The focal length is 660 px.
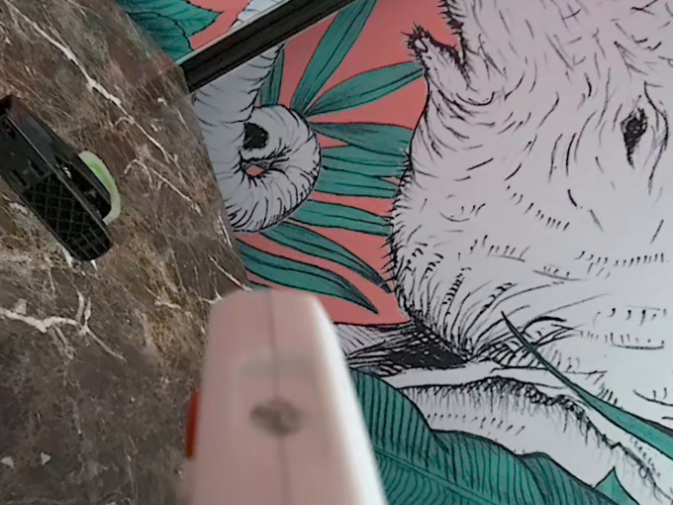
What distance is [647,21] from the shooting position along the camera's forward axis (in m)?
0.848

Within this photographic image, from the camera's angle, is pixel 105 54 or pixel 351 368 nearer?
pixel 105 54

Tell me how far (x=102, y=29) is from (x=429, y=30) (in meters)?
0.428

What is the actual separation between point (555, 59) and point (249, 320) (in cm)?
86.3

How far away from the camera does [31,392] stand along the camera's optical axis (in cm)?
34.2

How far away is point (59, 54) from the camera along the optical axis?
0.545 m

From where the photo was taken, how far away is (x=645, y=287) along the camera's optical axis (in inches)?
31.15

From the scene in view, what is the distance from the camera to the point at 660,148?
816 millimetres

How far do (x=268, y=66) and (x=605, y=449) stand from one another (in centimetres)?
62.3

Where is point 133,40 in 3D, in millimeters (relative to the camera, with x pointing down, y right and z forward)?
(-215, -229, 743)

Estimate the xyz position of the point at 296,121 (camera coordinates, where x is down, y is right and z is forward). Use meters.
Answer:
(-0.161, -0.062, 0.928)

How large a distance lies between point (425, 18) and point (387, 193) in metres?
0.215

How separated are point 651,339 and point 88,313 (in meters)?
0.622

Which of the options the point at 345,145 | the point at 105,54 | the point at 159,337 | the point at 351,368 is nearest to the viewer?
the point at 159,337

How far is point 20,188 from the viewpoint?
0.403 m

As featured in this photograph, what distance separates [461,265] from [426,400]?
160 mm

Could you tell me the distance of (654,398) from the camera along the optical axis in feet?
2.523

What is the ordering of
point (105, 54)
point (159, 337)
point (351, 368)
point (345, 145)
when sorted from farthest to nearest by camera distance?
point (345, 145) > point (351, 368) > point (105, 54) > point (159, 337)

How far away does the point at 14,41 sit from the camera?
1.577ft

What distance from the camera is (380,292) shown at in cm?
85.9

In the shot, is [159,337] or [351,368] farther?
[351,368]

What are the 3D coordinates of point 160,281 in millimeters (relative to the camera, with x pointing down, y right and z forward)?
(25, -154, 562)
